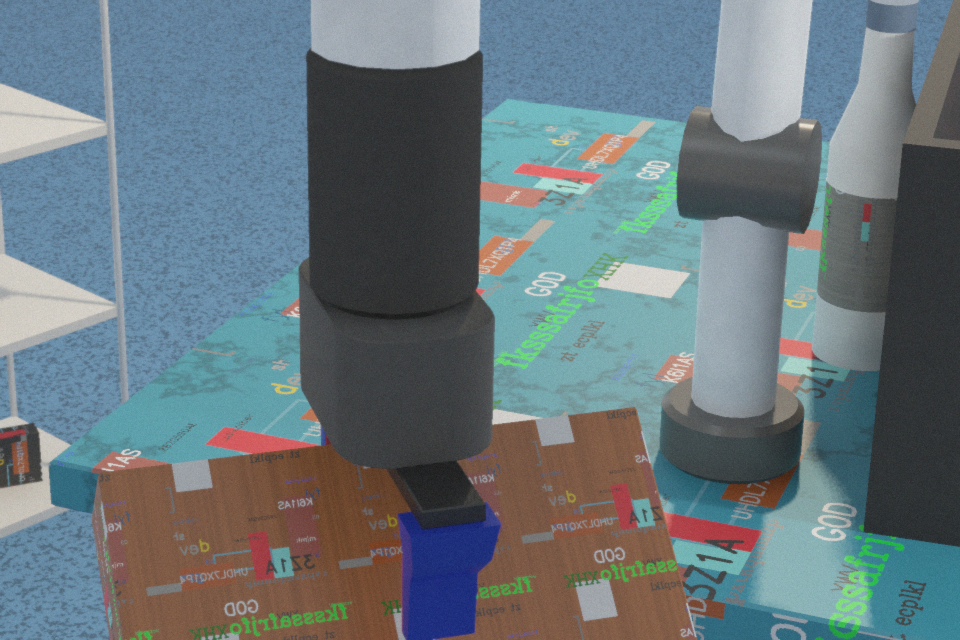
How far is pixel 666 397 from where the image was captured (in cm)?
121.5

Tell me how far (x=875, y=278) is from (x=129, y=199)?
2.599 m

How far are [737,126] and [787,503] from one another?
0.691 ft

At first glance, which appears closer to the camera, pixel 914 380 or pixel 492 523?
pixel 492 523

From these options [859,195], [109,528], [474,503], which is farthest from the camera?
[859,195]

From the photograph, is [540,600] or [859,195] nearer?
[540,600]

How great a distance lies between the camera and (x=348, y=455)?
1.997 feet

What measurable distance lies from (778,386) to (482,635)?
2.005 feet

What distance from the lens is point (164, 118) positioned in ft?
13.703

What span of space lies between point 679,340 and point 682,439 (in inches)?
7.48

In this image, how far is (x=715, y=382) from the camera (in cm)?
118.5

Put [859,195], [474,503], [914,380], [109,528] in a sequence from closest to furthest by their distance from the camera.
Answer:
[474,503] < [109,528] < [914,380] < [859,195]

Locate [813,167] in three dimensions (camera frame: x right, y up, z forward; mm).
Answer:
(180, 83, 1150)

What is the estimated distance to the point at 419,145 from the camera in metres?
0.583

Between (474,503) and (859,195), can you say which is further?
(859,195)

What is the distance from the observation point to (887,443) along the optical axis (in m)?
1.119

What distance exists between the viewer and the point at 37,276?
2.755m

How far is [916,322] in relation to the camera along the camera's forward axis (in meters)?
1.089

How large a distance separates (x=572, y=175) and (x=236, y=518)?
104.3 centimetres

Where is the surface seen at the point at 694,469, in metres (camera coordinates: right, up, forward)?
(0.120, -0.084, 1.191)

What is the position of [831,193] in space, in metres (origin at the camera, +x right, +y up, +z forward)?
(0.216, 0.078, 1.309)

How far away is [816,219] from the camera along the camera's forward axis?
158.1cm

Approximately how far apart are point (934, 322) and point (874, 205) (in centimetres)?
21.6
